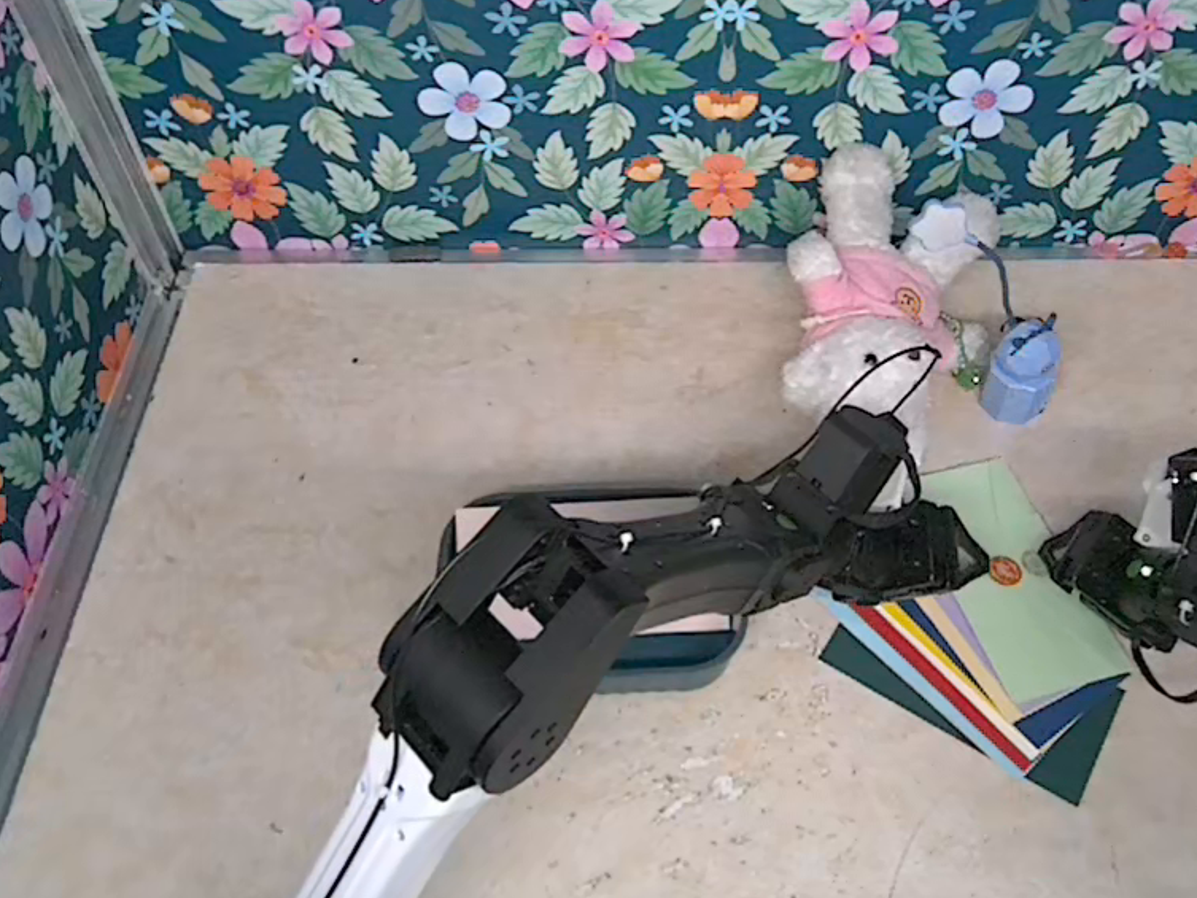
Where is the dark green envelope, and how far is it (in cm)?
(1067, 774), 88.7 cm
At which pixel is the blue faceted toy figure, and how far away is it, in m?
(1027, 353), 1.034 m
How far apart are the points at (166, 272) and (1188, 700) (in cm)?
104.9
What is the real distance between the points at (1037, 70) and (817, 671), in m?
0.59
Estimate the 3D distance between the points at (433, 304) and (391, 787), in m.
0.67
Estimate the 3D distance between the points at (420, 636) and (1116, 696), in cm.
59.8
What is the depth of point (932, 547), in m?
0.86
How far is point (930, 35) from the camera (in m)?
1.07
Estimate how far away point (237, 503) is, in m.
1.05
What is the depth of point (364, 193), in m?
1.20
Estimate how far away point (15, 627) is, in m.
1.01
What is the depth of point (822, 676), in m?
0.94
